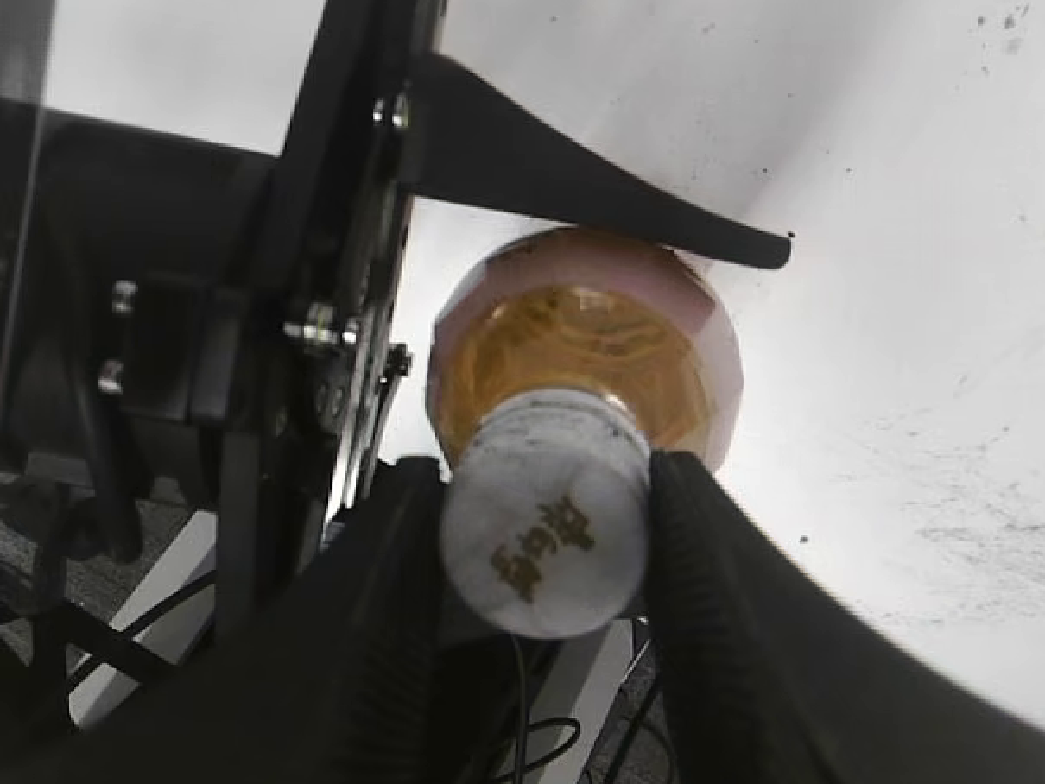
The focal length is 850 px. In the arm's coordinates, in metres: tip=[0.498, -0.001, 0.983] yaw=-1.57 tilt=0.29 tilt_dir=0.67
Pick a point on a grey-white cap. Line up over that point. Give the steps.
Grey-white cap: pixel (543, 515)
Spot straight below the gripper: (548, 521)
Gap right in the picture ≈ 0.001 m
Gap up in the picture ≈ 0.005 m
Picture right, in the arm's axes = (cos(yaw), sin(yaw)) = (cos(-1.57), sin(-1.57)) = (0.001, -1.000)
Picture up, in the arm's axes = (-sin(yaw), cos(yaw)) = (1.000, 0.001)
Move = gap right × picture right + gap up × picture up = 0.001 × (0.001, -1.000) + 0.005 × (1.000, 0.001) = (0.005, -0.001) m
New position = tip + move = (0.498, -0.001) + (0.005, -0.001) = (0.503, -0.002) m
Length of the move = √(0.005² + (-0.001)²) = 0.005 m
Lined up already (within 0.02 m)? 0.005 < 0.02, so yes
